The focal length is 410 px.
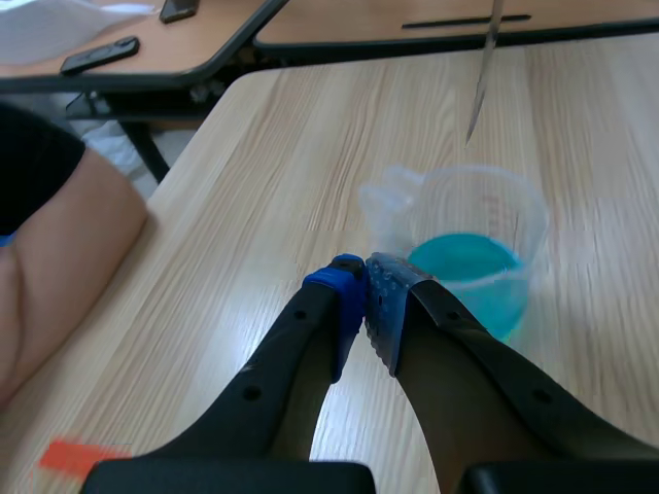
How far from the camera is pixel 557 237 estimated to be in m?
0.315

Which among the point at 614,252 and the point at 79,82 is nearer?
the point at 614,252

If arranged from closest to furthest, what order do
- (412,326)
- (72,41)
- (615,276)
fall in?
1. (412,326)
2. (615,276)
3. (72,41)

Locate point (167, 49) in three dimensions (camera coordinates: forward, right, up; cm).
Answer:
(78.3, -32.3, 40.1)

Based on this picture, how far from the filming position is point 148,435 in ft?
0.921

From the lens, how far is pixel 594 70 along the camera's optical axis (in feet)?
1.458

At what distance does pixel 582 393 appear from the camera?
0.240 metres

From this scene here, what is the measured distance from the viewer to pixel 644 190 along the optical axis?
326mm

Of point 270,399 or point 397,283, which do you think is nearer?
point 270,399

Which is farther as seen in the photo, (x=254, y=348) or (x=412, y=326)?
(x=254, y=348)

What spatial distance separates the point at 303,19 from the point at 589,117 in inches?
21.56

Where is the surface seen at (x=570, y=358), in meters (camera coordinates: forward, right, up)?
(0.254, 0.151, -0.066)

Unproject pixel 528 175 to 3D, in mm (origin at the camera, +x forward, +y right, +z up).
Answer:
(363, 177, 72)

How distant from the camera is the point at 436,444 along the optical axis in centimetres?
8.1

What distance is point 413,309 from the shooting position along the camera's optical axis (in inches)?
3.44

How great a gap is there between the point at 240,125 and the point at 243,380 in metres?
0.515

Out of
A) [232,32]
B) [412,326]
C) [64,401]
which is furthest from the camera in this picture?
[232,32]

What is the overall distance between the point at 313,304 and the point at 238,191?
1.229 feet

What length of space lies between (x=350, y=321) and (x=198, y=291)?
0.286m

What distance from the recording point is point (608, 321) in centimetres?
26.4

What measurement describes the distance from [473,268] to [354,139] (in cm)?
23.7

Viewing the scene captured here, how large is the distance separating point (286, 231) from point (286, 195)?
0.052m

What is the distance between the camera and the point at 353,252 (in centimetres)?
34.9
